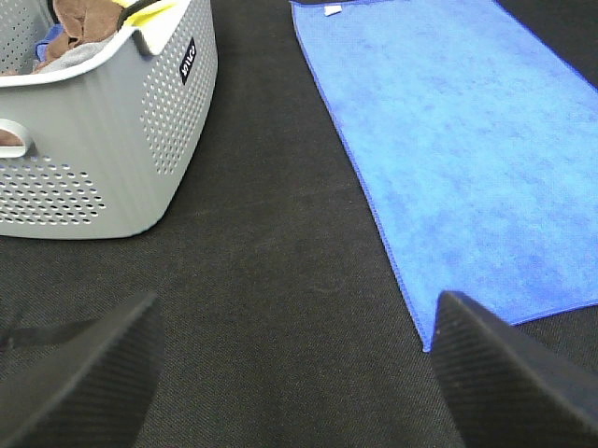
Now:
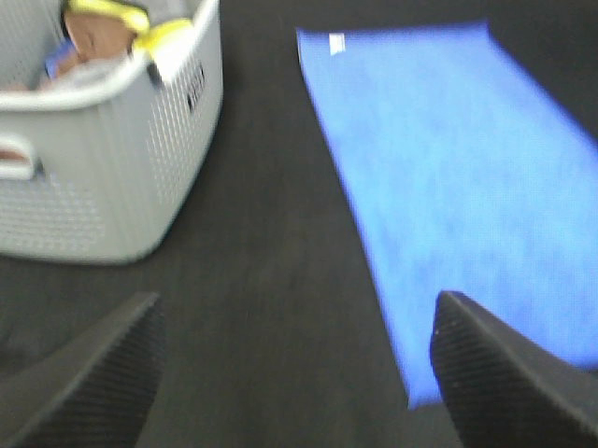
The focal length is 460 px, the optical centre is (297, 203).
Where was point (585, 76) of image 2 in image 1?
[590, 24]
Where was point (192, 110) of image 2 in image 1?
[185, 82]
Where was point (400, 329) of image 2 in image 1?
[410, 287]
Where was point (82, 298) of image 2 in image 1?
[89, 274]
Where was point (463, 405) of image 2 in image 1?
on the gripper
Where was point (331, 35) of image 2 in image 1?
out of view
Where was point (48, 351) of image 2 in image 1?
[57, 328]
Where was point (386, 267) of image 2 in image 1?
[393, 227]
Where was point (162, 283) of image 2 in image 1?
[167, 256]
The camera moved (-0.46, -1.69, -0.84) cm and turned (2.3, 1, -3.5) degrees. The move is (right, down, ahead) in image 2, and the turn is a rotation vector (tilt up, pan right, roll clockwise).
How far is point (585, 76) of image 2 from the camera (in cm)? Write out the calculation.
Match in image 1: (590, 24)
Lens distortion: small
With the camera's turn undone = (590, 24) rotated by (-2.3, -1, 3.5) degrees = (584, 64)
Shift in y = 64 - 76 = -12 px
Pixels from centre = 64 - 203 = -139 px
Depth = (focal length * move down - pixels from centre * move ahead) / shift = (460 * (-1.69) - (-139) * (-0.84)) / (-12) = (-777.4 - 116.76) / (-12) = -894.16 / (-12) = 74.5 cm
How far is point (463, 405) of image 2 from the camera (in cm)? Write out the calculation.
Match in image 1: it moves with the camera, so can't triangulate
Depth by eye ~ 10.3 cm
